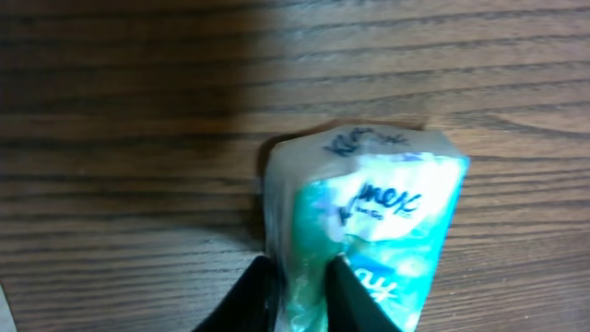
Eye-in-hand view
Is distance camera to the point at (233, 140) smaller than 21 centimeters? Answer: yes
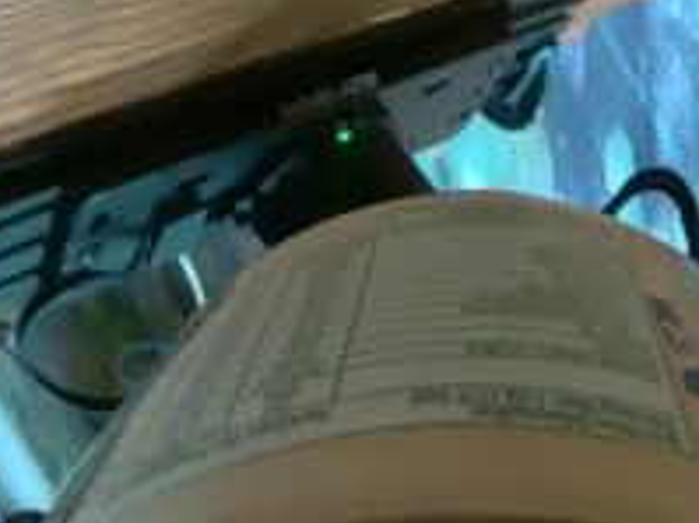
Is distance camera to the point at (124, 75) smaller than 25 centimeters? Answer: no
